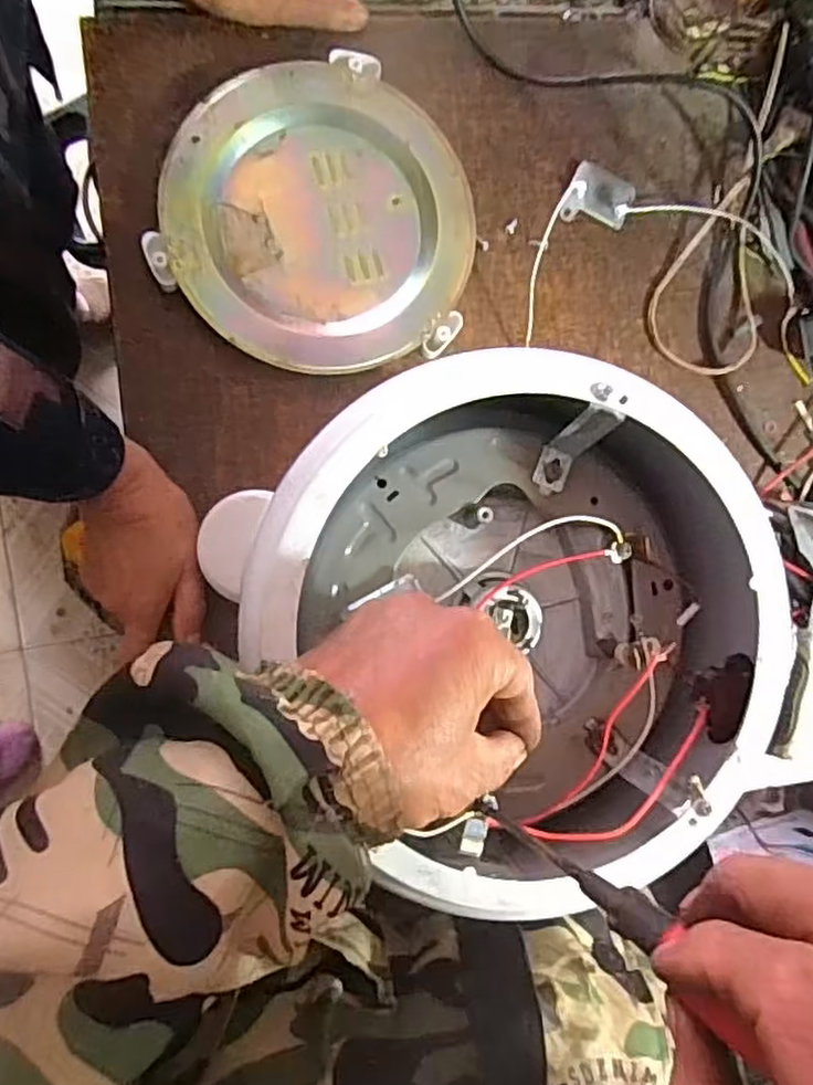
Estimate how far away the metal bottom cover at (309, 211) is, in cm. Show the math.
Edge pixels: (140, 238), (476, 236)
Actual size ≈ 22.5 cm
Size in the image = sqrt((476 - 140)^2 + (238 - 236)^2) = 336 px
Focal length ≈ 740 px
Depth = focal length * actual size / size in the image = 740 * 22.5 / 336 = 49.6 cm
